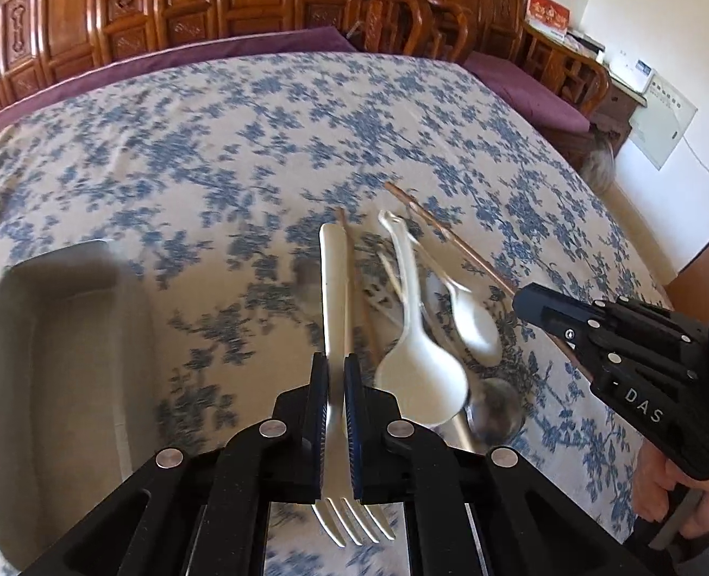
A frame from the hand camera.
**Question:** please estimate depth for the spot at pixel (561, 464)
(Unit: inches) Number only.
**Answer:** 7.4

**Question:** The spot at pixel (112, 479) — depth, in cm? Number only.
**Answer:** 14.0

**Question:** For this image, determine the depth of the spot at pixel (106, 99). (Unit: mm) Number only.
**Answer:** 367

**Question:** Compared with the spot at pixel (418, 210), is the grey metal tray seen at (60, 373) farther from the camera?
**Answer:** no

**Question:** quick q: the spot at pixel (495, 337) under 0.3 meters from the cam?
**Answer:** yes

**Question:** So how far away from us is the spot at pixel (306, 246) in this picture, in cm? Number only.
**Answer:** 25.7

